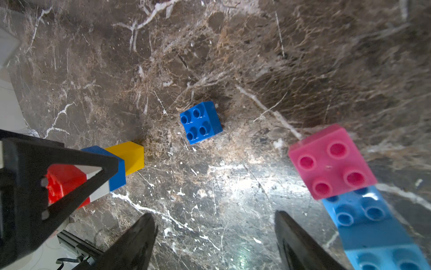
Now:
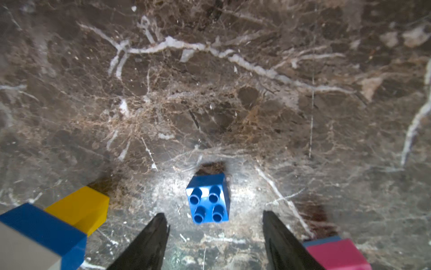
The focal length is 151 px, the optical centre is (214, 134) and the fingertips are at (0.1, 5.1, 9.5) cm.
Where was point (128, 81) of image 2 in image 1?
[140, 50]
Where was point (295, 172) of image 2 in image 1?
[273, 78]
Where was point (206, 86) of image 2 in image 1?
[185, 28]
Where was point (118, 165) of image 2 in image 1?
[144, 119]
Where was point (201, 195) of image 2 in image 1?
[189, 115]
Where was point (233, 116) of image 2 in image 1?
[208, 45]
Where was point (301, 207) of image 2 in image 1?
[289, 115]
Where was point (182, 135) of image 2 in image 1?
[177, 78]
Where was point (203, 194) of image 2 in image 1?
[190, 114]
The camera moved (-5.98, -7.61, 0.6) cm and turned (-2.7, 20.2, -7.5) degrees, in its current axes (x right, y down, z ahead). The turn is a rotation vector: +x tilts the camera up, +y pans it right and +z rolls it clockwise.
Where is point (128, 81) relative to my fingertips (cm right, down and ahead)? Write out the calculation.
Match in image 1: (140, 50)
Lens distortion: small
Corrected for the turn = (140, 50) rotated by (2.7, -20.2, 7.5) degrees = (70, -2)
Parallax in y = -2 - 81 = -83 px
Pixels from centre = -2 - 134 = -136 px
Depth = (focal length · move down - pixels from centre · move ahead) / parallax = (151 · (-7.61) - (-136) · 0.6) / (-83) = (-1149.11 - (-81.6)) / (-83) = -1067.51 / (-83) = 12.9 cm
Right of the camera ≈ -7.4 cm
Down from the camera ≈ -4.2 cm
Offset = (right, down, depth) - fingertips = (-7.4, -4.2, 12.9) - (0.1, 5.1, 9.5) = (-7.5, -9.3, 3.4) cm
Between the fingers? no
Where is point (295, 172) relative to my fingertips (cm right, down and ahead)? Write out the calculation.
Match in image 1: (273, 78)
Lens distortion: small
Corrected for the turn = (273, 78) rotated by (2.7, -20.2, 7.5) degrees = (224, 79)
Parallax in y = 79 - 172 = -93 px
Pixels from centre = 79 - 134 = -55 px
Depth = (focal length · move down - pixels from centre · move ahead) / parallax = (151 · (-7.61) - (-55) · 0.6) / (-93) = (-1149.11 - (-33)) / (-93) = -1116.11 / (-93) = 12.0 cm
Right of the camera = (x - centre x) · depth / focal length = (295 - 214) · 12.0 / 151 = 6.4 cm
Down from the camera = (y - centre y) · depth / focal length = (172 - 134) · 12.0 / 151 = 3.0 cm
Offset = (right, down, depth) - fingertips = (6.4, 3.0, 12.0) - (0.1, 5.1, 9.5) = (6.3, -2.1, 2.5) cm
Between the fingers? no
